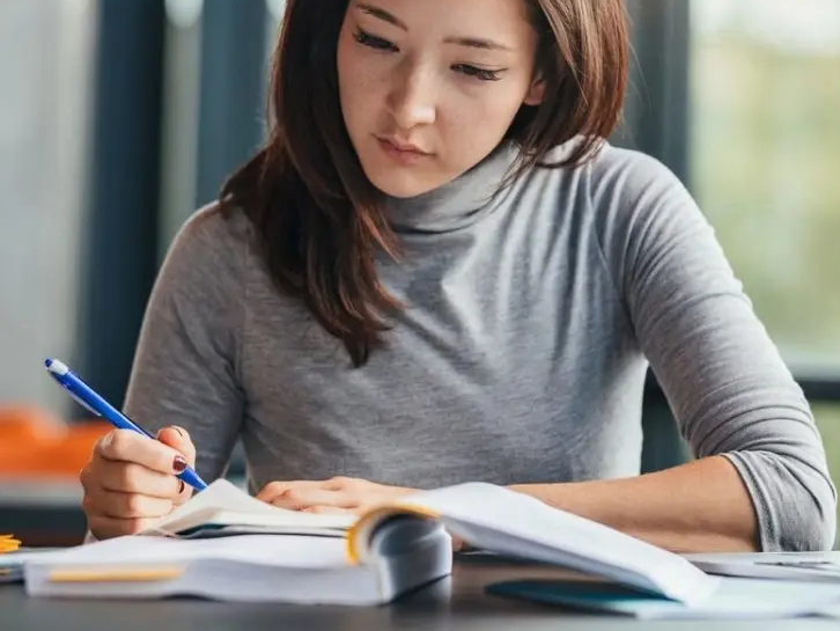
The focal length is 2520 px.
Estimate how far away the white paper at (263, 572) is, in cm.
125.3
